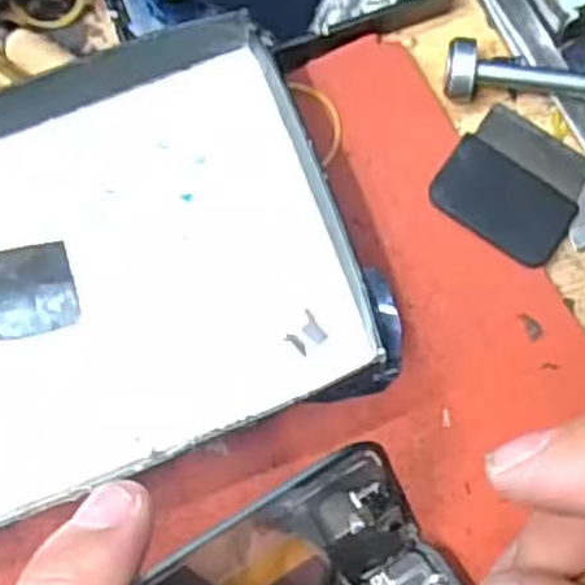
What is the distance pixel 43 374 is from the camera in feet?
0.829

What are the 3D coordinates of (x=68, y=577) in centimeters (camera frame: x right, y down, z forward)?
(-3.9, 5.0, 15.8)

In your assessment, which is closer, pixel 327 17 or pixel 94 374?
pixel 94 374

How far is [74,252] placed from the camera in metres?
0.258

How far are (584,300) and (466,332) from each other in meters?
0.037

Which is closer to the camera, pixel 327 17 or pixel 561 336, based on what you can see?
pixel 561 336

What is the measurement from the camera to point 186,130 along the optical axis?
0.863 feet

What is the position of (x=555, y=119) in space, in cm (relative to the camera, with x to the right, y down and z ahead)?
(8.0, -5.2, 27.4)

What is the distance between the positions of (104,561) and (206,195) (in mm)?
122

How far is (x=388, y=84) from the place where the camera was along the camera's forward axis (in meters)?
0.273

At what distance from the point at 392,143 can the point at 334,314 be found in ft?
0.188

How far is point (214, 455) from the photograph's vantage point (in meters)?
0.248

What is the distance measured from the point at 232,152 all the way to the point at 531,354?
101 mm

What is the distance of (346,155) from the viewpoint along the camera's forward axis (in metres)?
0.270

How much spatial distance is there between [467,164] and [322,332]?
0.066 metres

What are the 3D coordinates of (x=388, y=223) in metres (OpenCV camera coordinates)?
(0.028, -0.020, 0.263)

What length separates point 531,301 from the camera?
254 millimetres

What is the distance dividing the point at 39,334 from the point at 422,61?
0.139 metres

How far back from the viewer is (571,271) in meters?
0.261

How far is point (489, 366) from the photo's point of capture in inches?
9.84
